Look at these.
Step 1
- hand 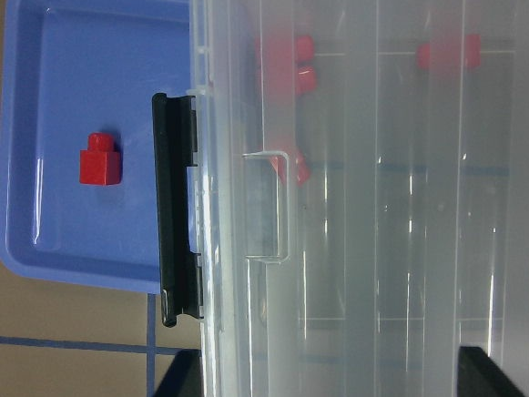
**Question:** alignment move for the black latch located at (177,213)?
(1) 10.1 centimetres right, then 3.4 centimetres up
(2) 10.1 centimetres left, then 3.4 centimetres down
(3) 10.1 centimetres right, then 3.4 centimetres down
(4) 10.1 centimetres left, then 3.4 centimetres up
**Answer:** 4

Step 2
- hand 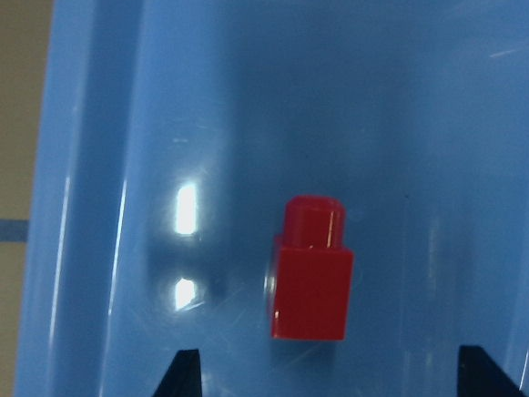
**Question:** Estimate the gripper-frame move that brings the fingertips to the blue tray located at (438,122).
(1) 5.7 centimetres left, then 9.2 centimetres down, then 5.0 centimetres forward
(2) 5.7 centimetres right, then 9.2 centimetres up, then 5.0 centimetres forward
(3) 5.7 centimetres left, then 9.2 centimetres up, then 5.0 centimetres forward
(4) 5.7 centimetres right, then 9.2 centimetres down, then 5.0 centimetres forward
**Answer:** 2

